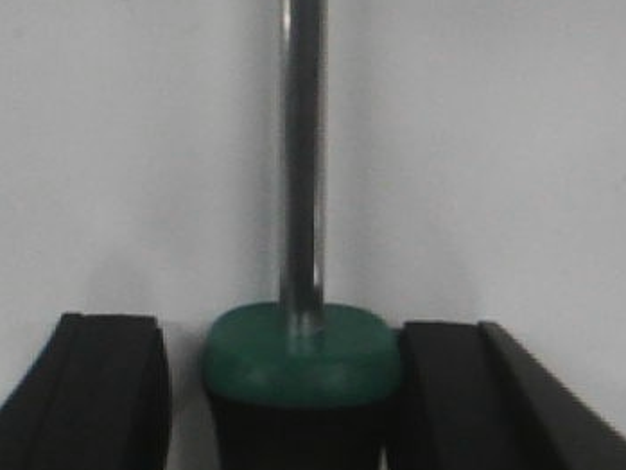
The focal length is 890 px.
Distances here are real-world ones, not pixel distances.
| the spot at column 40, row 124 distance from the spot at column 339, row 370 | 5.3 centimeters |
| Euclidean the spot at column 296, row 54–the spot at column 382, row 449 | 5.0 centimeters |
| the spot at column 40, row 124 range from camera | 12.0 centimeters |
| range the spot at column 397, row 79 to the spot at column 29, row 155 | 5.2 centimeters |
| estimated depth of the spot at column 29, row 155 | 12.1 centimeters |
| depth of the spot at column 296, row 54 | 10.8 centimeters |
